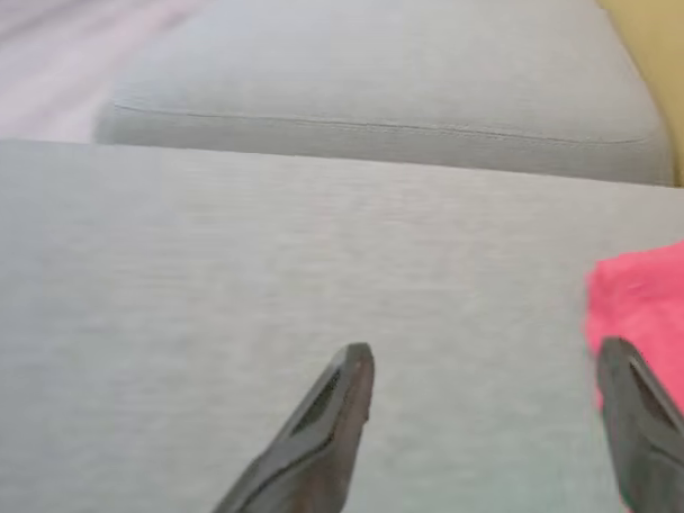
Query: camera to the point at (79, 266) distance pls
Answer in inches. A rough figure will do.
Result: 11
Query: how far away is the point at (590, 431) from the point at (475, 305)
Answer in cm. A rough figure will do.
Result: 7
